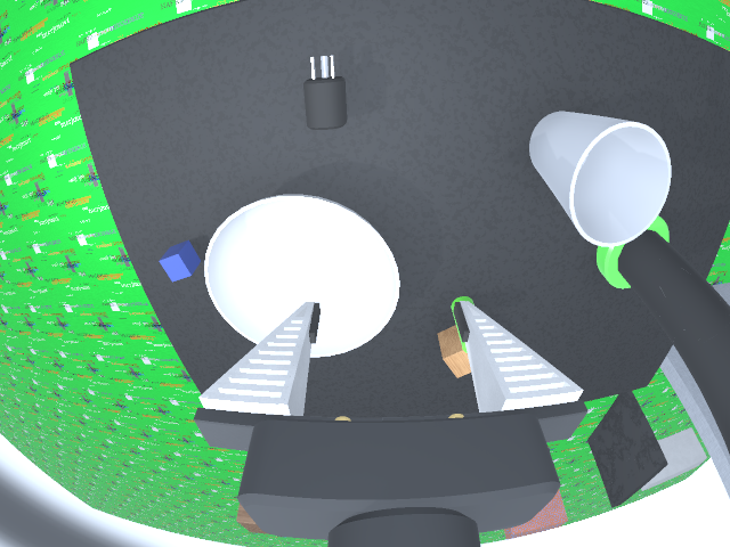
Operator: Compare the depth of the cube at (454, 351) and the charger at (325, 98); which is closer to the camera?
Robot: The charger
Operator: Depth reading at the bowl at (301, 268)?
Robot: 322 mm
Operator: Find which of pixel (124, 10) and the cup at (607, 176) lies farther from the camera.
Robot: Pixel (124, 10)
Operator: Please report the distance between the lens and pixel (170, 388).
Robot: 1434 mm
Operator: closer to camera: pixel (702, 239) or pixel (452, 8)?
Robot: Pixel (452, 8)
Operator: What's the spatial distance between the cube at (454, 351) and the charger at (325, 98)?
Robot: 256 mm
